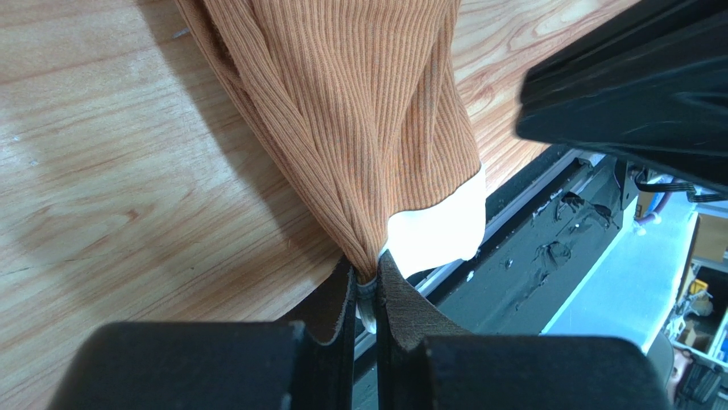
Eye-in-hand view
* **the surface at column 254, row 102 z distance from camera:** 10.4 cm.
* **the surface at column 608, row 113/the surface at column 361, row 172 closer to camera:** The surface at column 608, row 113.
* **measured depth of the surface at column 252, row 269:** 12.6 cm.
* **estimated depth of the surface at column 417, row 303:** 9.0 cm.
